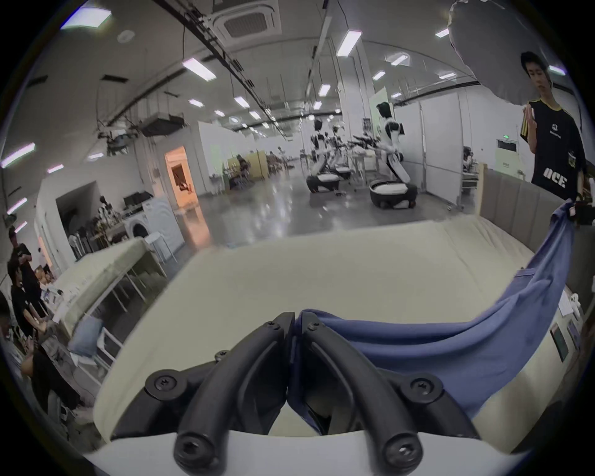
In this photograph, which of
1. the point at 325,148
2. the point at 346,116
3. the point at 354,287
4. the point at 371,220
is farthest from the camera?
the point at 346,116

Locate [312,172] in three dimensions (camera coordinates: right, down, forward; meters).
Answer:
(0.321, -1.447, 3.663)

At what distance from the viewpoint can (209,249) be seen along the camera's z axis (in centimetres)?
101.0

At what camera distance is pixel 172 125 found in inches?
171.86

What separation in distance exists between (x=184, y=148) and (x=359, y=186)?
6457 mm

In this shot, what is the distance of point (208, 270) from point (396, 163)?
8.509 feet

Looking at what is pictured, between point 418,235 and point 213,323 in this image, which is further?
point 418,235

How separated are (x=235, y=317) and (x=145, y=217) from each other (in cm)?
207.7

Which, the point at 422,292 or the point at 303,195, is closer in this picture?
the point at 422,292

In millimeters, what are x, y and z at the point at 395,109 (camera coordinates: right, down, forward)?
(2193, -2908, 2845)

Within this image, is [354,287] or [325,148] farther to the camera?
[325,148]

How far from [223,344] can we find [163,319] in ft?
1.086

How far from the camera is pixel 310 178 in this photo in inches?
144.34

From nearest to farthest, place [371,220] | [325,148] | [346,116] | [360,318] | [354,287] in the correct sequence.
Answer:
[360,318], [354,287], [371,220], [325,148], [346,116]

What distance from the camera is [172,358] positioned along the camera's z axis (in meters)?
0.366

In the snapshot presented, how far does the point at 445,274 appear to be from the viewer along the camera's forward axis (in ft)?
1.621

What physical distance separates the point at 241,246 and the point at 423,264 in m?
0.902

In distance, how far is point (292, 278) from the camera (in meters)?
0.658

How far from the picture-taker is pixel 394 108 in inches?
114.41

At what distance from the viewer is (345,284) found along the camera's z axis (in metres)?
0.579

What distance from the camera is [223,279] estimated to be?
71.5 cm

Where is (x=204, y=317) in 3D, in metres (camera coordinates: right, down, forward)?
(-0.328, 0.277, 0.524)

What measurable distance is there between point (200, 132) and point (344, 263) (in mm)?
7143
